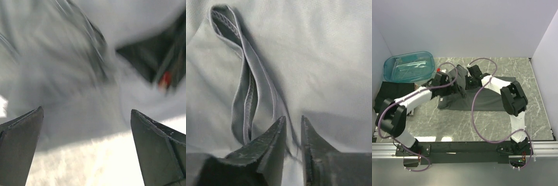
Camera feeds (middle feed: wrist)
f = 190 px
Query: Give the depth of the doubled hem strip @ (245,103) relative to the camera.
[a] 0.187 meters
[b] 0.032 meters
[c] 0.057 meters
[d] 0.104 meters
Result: a
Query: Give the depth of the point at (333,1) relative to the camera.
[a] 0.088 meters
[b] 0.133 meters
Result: b
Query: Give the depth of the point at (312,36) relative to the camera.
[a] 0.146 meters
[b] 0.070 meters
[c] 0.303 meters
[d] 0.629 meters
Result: a
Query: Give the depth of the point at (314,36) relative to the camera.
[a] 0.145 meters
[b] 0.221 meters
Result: a
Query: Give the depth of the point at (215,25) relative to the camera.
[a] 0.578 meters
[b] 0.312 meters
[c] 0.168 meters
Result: c
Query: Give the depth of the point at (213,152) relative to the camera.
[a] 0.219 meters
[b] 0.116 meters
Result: a
